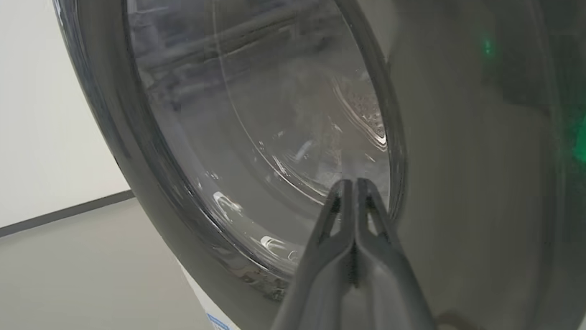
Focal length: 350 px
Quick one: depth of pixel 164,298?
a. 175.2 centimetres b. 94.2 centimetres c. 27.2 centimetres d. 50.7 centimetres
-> b
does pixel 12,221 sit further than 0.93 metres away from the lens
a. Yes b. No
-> a
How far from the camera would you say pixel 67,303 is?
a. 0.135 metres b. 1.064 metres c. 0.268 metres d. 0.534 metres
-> b
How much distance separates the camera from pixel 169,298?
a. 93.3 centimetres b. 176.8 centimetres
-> a
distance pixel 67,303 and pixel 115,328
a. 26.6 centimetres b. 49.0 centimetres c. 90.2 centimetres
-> a
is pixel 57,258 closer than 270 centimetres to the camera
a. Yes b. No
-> a
